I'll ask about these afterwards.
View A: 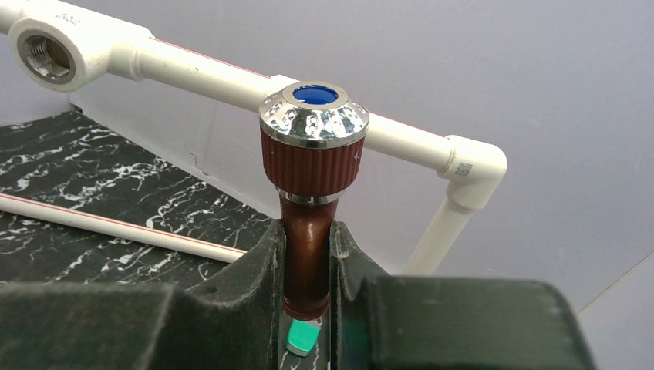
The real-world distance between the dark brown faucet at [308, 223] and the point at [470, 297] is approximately 96 mm.
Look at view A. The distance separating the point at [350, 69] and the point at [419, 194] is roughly 252 mm.
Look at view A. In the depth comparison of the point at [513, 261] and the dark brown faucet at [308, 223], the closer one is the dark brown faucet at [308, 223].
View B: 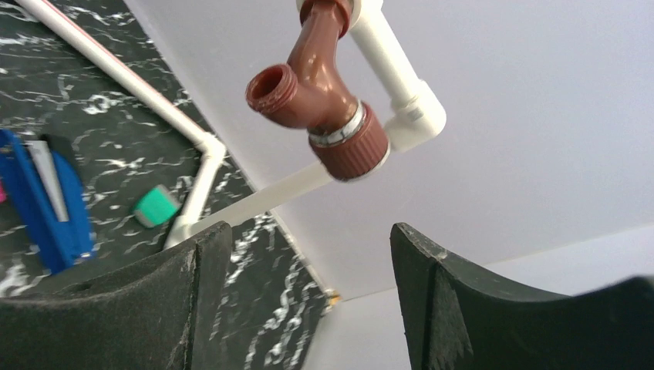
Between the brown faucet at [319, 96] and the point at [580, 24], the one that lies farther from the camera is the point at [580, 24].
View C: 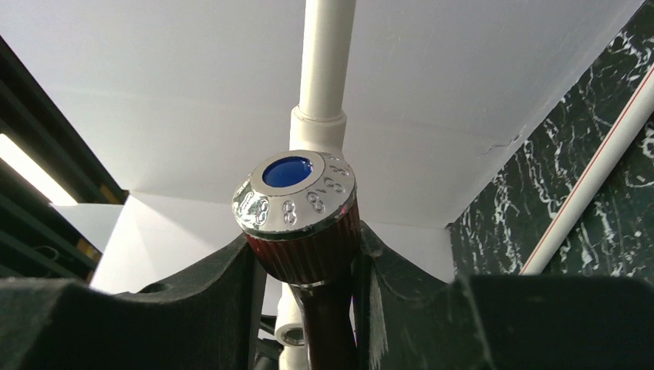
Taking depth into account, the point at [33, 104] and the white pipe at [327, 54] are 2646 mm apart.
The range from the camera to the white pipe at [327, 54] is 161 mm.
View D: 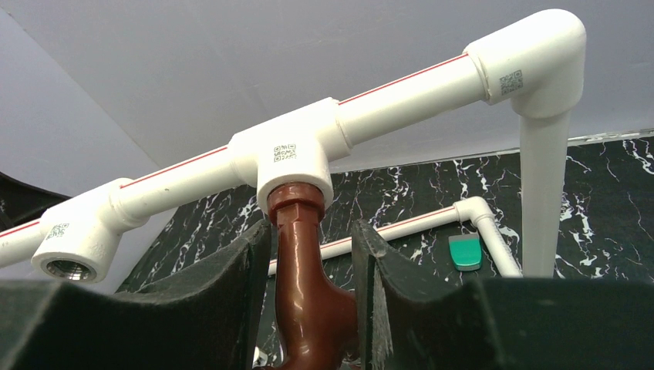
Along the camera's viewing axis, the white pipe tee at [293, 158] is 160 mm out.
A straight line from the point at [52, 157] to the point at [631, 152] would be 1073 mm long.
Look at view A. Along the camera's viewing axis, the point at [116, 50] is 201 mm out.
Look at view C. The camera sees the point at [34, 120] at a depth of 1978 mm.
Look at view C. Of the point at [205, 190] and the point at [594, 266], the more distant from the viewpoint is the point at [205, 190].
